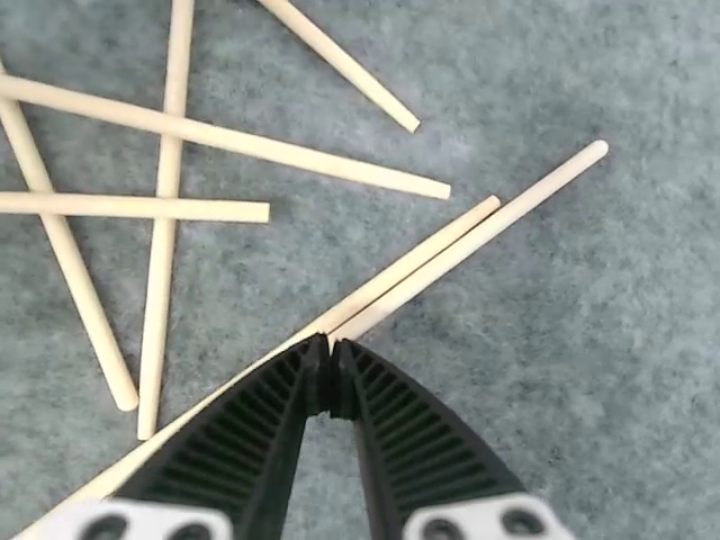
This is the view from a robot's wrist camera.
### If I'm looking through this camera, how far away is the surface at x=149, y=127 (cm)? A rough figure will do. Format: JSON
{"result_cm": 15}

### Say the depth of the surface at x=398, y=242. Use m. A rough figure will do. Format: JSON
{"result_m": 0.16}

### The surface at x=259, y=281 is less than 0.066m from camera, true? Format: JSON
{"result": false}

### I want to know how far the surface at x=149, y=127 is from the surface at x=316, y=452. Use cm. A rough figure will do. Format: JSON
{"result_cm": 11}

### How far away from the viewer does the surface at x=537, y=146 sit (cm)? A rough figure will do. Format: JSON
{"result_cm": 17}

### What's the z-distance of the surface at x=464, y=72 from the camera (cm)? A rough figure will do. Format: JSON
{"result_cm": 16}

